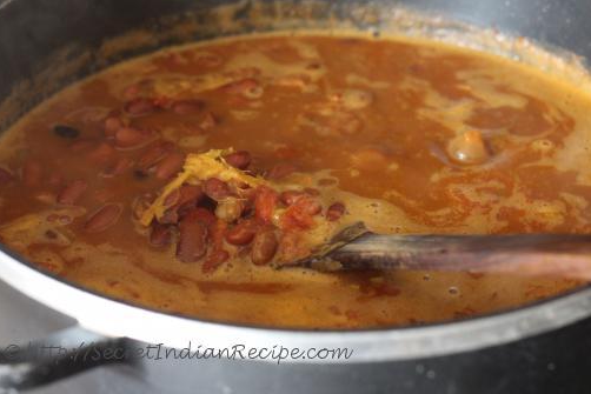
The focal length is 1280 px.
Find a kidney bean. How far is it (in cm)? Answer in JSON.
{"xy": [191, 241], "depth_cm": 45.0}
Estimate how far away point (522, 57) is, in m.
0.581
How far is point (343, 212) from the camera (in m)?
0.470
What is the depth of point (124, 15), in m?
0.574
